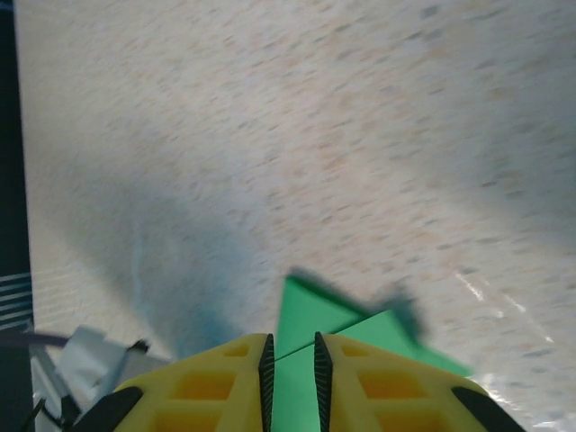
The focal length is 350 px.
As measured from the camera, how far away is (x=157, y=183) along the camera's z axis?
0.896 feet

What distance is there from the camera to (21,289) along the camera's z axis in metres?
0.614

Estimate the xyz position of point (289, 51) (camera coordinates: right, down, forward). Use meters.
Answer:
(0.000, -0.083, 0.173)

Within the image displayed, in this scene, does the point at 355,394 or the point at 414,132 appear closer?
the point at 355,394

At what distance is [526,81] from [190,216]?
20.3 centimetres

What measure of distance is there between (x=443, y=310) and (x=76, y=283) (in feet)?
1.465

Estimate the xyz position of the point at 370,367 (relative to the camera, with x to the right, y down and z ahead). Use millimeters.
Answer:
(16, 29, 70)

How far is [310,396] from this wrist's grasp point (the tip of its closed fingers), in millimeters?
112

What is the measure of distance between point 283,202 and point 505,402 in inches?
4.95

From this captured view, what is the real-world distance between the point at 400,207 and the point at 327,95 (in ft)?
0.201

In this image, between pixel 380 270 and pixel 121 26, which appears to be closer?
pixel 380 270

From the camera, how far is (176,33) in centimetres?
23.5

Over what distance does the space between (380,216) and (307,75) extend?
0.249ft

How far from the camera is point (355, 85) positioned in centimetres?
15.1

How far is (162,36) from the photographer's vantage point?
0.810 feet

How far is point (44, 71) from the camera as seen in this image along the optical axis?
0.435 meters

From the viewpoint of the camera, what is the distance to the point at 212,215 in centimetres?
23.0

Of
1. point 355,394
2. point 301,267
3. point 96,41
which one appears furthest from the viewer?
point 96,41

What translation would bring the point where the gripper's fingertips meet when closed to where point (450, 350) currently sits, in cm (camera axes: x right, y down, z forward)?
(6.1, 1.6, 4.3)

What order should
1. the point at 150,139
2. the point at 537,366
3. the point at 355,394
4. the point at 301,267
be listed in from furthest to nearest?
the point at 150,139
the point at 301,267
the point at 537,366
the point at 355,394

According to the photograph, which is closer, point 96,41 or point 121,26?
point 121,26

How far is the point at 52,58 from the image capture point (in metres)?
0.409

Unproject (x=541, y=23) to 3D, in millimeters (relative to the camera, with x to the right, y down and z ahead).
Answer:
(77, -60, 107)

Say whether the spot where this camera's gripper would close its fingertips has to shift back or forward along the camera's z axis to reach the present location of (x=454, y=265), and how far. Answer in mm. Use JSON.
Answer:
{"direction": "forward", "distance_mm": 39}

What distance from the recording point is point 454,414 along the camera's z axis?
0.054 metres

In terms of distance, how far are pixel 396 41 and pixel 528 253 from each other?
0.092m

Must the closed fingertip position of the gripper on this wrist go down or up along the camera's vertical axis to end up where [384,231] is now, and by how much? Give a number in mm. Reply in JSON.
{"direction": "up", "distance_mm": 29}
